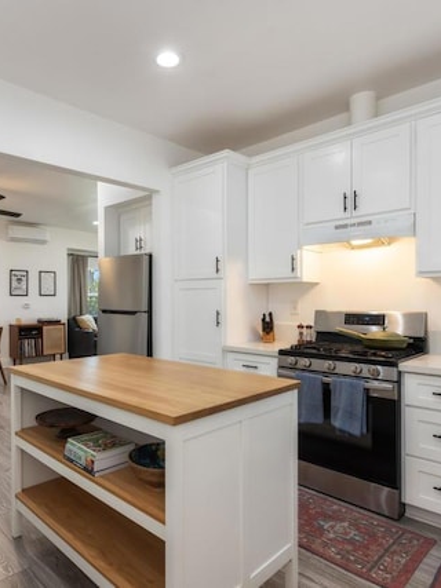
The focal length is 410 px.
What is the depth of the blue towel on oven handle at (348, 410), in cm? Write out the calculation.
Opposite edges: (348, 377), (349, 434)
Physical span ~ 32.6 cm
Span in the image = sqrt((349 - 348)**2 + (434 - 377)**2) = 57 px
Depth = focal length * physical span / span in the image = 410 * 32.6 / 57 = 234.5 cm
